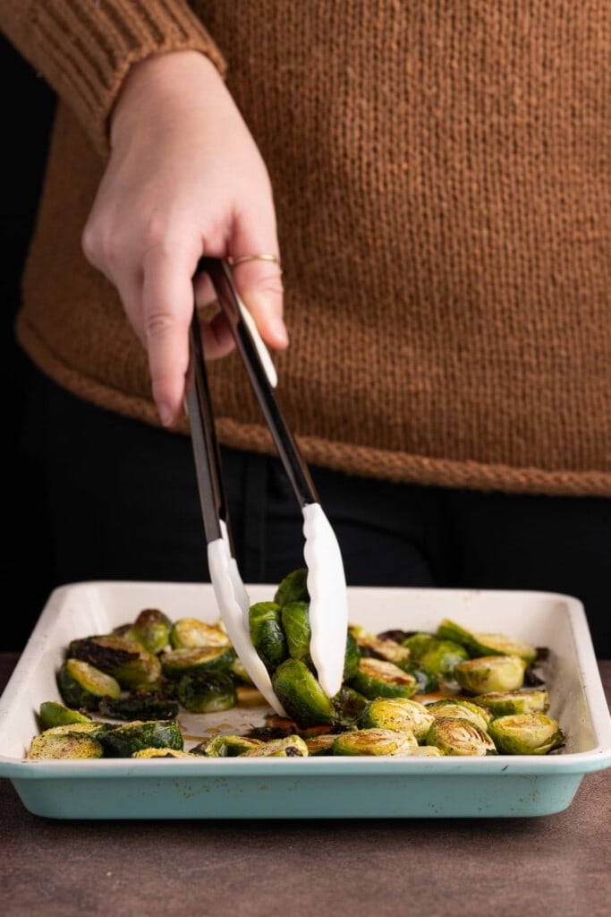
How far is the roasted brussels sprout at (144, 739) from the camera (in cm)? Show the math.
Opposite edges: (99, 743), (181, 732)
Real size ~ 3.7 cm
Apparent size = sqrt((181 - 99)**2 + (743 - 732)**2) = 83 px
Focal length ~ 2170 px
Distance = focal length * real size / apparent size = 2170 * 3.7 / 83 = 96.7 cm
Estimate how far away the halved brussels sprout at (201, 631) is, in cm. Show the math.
Opposite edges: (170, 640), (229, 638)
Real size ~ 3.1 cm
Apparent size = sqrt((229 - 170)**2 + (640 - 638)**2) = 59 px
Distance = focal length * real size / apparent size = 2170 * 3.1 / 59 = 114.0 cm
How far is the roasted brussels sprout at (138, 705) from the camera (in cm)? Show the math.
Opposite edges: (98, 709), (178, 706)
Real size ~ 3.9 cm
Apparent size = sqrt((178 - 98)**2 + (709 - 706)**2) = 80 px
Distance = focal length * real size / apparent size = 2170 * 3.9 / 80 = 105.8 cm
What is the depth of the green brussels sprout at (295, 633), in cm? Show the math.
Opposite edges: (301, 601), (306, 664)
Real size ~ 2.9 cm
Apparent size = sqrt((306 - 301)**2 + (664 - 601)**2) = 63 px
Distance = focal length * real size / apparent size = 2170 * 2.9 / 63 = 99.9 cm
